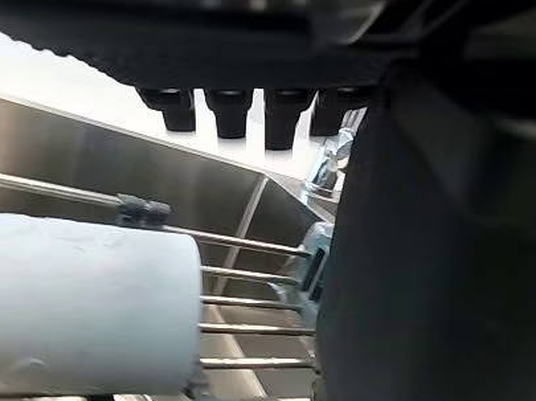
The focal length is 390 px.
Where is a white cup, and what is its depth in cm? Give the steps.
Position in the image: (49, 301)
Endpoints: (42, 395), (55, 218)
Size in the image = sqrt((55 - 42)^2 + (395 - 218)^2) = 177 px
Physical size ≈ 7.1 cm
Distance from the camera = focal length * physical size / size in the image = 390 * 7.1 / 177 = 15.6 cm
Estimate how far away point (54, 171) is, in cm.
41.5
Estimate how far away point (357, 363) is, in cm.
6.1
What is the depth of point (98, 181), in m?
0.44
